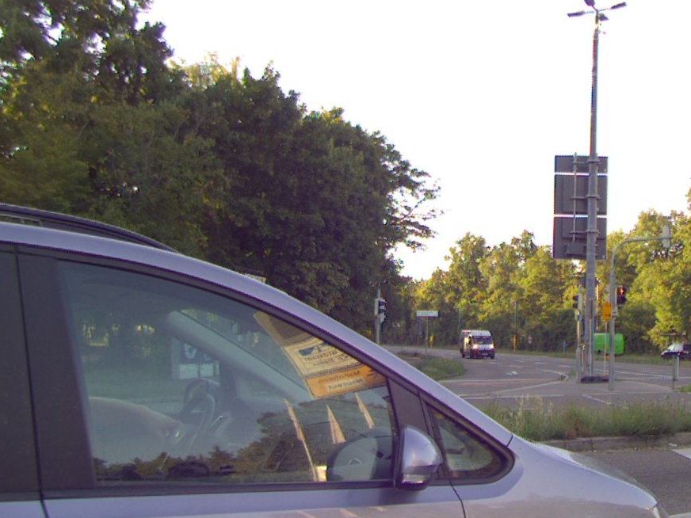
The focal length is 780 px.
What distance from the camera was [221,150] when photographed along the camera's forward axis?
36057 millimetres

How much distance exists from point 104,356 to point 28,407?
1222mm

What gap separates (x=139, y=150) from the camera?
26963 mm

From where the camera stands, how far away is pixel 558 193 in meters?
31.7

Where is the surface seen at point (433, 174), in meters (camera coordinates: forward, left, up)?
(67.08, -7.70, 6.89)

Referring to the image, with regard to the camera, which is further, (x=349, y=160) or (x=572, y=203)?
(x=349, y=160)

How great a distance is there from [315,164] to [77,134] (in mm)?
11239

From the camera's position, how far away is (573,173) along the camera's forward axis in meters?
31.5

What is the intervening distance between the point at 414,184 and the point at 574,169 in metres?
37.1

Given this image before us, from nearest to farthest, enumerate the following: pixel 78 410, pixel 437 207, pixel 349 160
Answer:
1. pixel 78 410
2. pixel 349 160
3. pixel 437 207

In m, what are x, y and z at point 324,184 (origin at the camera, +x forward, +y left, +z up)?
(39.04, 0.94, 3.46)

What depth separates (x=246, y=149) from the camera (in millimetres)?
36938

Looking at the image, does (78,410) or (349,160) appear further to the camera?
(349,160)

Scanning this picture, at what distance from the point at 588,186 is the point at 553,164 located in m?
1.81

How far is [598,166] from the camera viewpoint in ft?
104

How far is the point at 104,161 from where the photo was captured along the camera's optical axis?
29.7 m

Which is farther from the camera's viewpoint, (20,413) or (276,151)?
(276,151)

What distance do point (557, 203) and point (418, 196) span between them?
1485 inches

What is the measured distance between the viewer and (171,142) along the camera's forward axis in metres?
27.0

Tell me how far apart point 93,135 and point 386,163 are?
35714 millimetres

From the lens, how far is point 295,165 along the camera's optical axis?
38.3 m

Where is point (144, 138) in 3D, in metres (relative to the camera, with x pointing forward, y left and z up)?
(26.97, 6.59, 3.82)

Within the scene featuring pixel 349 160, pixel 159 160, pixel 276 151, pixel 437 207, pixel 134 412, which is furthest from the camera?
pixel 437 207
